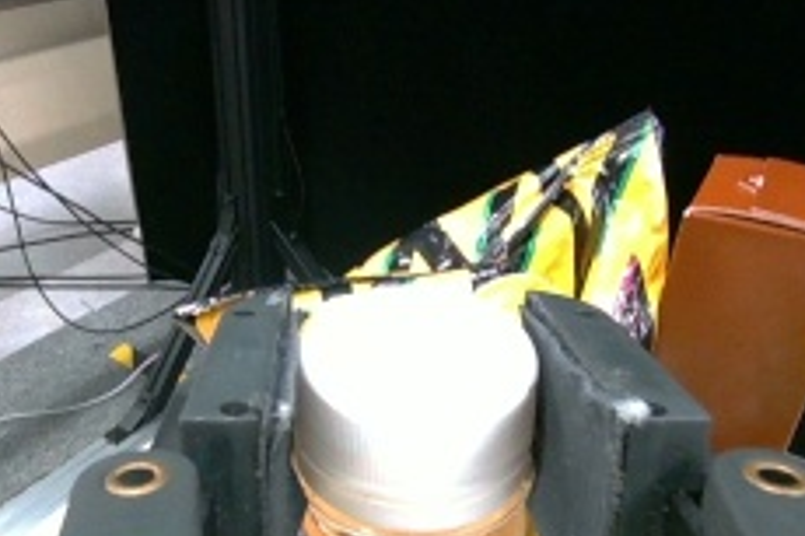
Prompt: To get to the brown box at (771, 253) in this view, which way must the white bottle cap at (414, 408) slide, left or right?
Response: right

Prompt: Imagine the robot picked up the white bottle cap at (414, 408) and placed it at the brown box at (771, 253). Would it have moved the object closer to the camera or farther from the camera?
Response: farther

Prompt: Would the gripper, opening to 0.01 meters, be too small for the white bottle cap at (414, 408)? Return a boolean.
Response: True

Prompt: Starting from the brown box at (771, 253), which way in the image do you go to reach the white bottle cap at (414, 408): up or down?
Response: down

